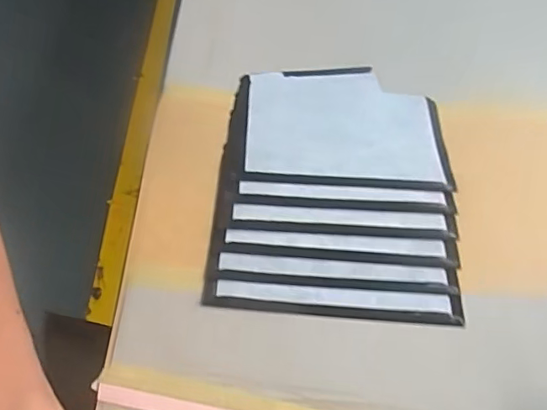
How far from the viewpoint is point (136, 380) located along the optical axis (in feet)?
1.010

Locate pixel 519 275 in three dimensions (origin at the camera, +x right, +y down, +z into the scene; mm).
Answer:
(188, 54, 407)

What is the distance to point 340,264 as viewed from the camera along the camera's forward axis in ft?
1.185

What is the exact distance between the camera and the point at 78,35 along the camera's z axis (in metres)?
2.415

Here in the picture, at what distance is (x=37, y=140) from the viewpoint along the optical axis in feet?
8.648

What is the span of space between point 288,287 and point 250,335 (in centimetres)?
4.2

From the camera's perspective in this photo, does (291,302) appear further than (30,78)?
No

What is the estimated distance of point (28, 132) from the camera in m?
2.672

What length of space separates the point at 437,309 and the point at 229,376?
14.4 cm

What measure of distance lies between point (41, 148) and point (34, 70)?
1.293 feet

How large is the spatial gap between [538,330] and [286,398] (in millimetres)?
171

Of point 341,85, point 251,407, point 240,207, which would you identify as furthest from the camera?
point 341,85

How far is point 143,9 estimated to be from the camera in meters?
2.269

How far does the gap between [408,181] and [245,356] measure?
181mm

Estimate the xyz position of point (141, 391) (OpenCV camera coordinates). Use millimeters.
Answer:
(-78, 111, 304)

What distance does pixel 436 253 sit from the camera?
1.217 feet

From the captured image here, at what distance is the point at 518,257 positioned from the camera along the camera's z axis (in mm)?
409

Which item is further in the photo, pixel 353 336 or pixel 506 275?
pixel 506 275

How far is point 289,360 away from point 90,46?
2430mm

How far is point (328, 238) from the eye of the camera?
37.3cm

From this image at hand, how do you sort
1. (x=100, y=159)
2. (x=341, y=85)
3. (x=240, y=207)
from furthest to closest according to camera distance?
(x=100, y=159) > (x=341, y=85) > (x=240, y=207)

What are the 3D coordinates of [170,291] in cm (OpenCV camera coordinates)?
(-6.9, 5.9, 34.5)

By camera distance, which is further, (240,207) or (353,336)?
(240,207)
